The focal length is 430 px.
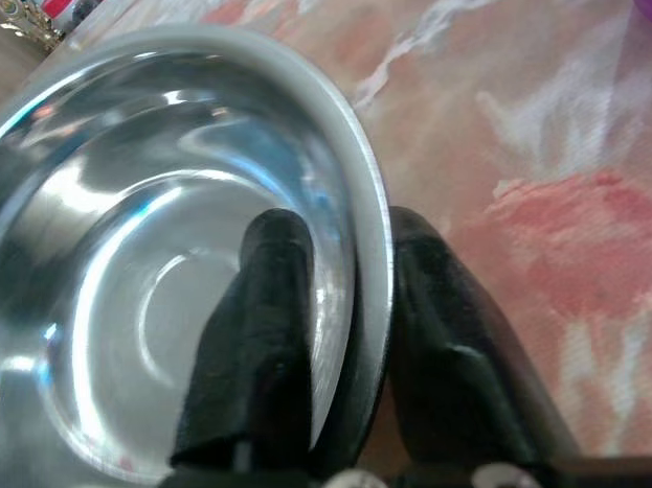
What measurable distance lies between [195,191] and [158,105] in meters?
0.03

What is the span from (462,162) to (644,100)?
0.04m

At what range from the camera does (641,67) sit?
0.11 meters

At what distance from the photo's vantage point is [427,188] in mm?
124

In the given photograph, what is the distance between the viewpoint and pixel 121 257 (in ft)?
0.49

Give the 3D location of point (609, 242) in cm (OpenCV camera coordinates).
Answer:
(6.2, 0.0, 9.0)

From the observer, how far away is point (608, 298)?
0.282 feet

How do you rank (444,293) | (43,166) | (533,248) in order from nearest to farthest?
1. (444,293)
2. (533,248)
3. (43,166)

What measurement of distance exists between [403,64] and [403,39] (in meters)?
0.02

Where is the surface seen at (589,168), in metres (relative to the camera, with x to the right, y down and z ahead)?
(0.064, -0.018, 0.101)

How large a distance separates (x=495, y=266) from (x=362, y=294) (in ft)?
0.14

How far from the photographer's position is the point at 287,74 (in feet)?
0.31

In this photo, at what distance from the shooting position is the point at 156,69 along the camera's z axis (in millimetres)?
122

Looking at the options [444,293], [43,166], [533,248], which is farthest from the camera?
[43,166]

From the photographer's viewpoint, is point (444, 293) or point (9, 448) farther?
point (9, 448)

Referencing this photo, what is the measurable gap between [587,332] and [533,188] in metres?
0.04

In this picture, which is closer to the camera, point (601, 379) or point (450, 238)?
point (601, 379)

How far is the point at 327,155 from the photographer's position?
92 mm

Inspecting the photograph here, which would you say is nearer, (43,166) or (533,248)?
(533,248)

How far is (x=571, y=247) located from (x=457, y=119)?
5.6cm

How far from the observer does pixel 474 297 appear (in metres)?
0.08

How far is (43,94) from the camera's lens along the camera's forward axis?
0.415 feet

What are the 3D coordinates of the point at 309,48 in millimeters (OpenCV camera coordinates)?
(-8, -101, 215)
